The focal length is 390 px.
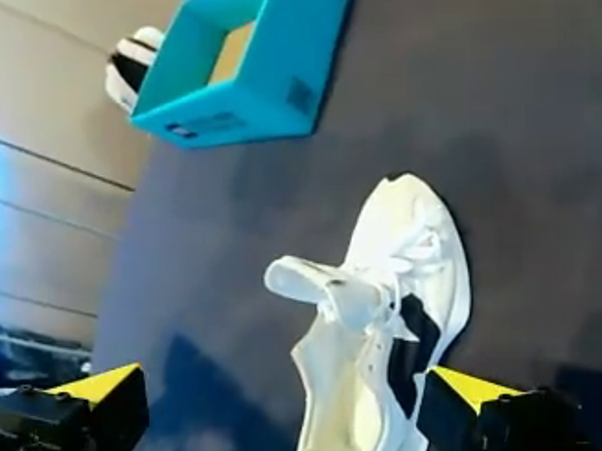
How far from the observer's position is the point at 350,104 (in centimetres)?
48.6

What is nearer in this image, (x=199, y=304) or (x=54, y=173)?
(x=199, y=304)

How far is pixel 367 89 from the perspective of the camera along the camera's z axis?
0.474 meters

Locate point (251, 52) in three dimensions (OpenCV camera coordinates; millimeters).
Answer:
(-58, -208, 431)

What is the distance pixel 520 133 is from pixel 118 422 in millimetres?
378

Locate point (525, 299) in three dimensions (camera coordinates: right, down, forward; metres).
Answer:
(0.189, 0.061, 0.284)

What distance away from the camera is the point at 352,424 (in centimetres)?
29.4

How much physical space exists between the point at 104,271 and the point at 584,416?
7.038ft

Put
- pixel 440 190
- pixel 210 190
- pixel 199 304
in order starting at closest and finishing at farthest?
1. pixel 440 190
2. pixel 199 304
3. pixel 210 190

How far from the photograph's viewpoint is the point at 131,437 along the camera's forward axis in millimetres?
94

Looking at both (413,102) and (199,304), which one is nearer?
(413,102)

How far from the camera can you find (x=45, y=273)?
168.5 cm

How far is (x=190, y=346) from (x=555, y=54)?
0.631 m

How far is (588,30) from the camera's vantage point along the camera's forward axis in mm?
282

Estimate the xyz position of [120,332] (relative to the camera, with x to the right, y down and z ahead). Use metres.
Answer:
(-0.400, 0.238, 0.774)

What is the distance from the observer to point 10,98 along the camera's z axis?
1.415 metres

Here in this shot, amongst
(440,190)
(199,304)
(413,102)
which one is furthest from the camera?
(199,304)

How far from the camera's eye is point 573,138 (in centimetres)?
28.3

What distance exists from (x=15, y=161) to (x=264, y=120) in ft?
5.449

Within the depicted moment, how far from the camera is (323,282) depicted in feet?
0.729

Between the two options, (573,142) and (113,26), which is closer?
(573,142)

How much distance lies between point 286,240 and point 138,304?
0.423 metres

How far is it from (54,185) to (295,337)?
1.766 metres
